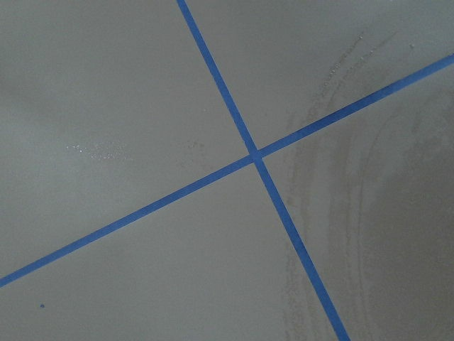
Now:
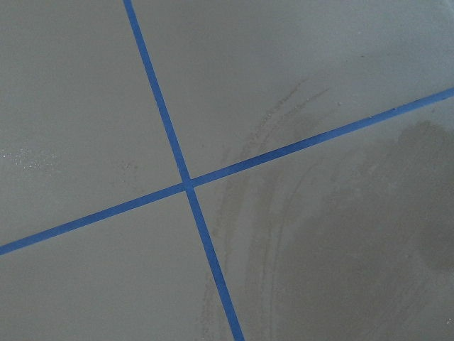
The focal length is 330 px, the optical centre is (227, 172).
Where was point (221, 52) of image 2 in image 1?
[273, 14]
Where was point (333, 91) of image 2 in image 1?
[404, 34]
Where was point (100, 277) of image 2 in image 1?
[182, 255]
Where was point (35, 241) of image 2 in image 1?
[119, 227]
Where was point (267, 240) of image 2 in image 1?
[346, 203]
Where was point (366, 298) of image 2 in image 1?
out of view
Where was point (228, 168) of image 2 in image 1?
[296, 134]
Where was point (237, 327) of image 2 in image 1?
[326, 295]
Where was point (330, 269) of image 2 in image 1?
[422, 228]
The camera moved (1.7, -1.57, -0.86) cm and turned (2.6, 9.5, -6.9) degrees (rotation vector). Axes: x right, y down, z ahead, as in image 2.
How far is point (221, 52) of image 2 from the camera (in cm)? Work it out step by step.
Same point in image 1: (273, 14)
Lens distortion: small
Without the rotation = (273, 14) rotated by (-2.6, -9.5, 6.9) degrees = (235, 37)
Parallax in y = 37 - 52 = -15 px
Pixels from centre = 37 - 172 = -135 px
Depth = (focal length × move down - pixels from centre × move ahead) / parallax = (330 × (-1.57) - (-135) × (-0.86)) / (-15) = (-518.1 - 116.1) / (-15) = -634.2 / (-15) = 42.3 cm
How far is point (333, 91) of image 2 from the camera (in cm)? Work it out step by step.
Same point in image 1: (404, 34)
Lens distortion: small
Without the rotation = (404, 34) rotated by (-2.6, -9.5, 6.9) degrees = (349, 78)
Parallax in x = 349 - 333 = 16 px
Pixels from centre = 349 - 227 = 122 px
Depth = (focal length × move right - pixels from centre × move ahead) / parallax = (330 × 1.7 - 122 × (-0.86)) / 16 = (561 - (-104.92)) / 16 = 665.92 / 16 = 41.6 cm
